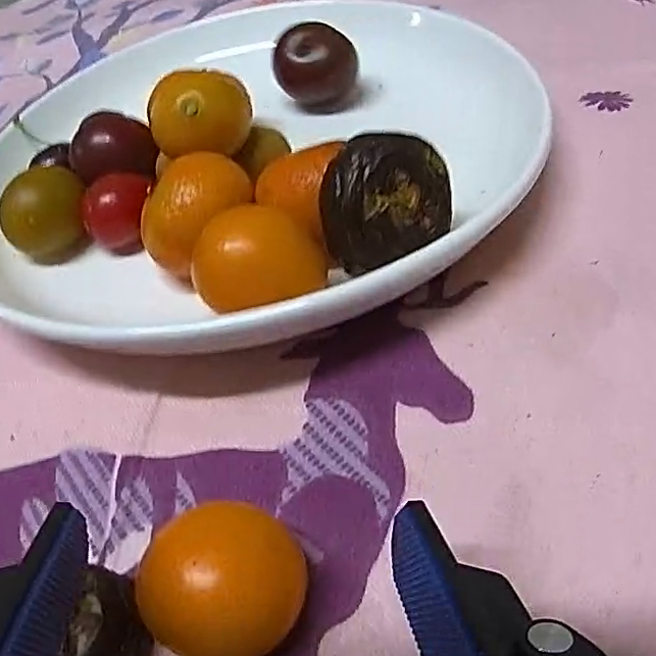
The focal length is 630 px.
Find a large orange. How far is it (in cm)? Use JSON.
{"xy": [223, 574], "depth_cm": 12.4}
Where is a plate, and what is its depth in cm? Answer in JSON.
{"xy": [439, 77], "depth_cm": 26.6}
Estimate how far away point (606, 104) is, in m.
0.23
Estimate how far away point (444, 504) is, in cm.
15.2
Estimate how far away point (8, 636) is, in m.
0.08
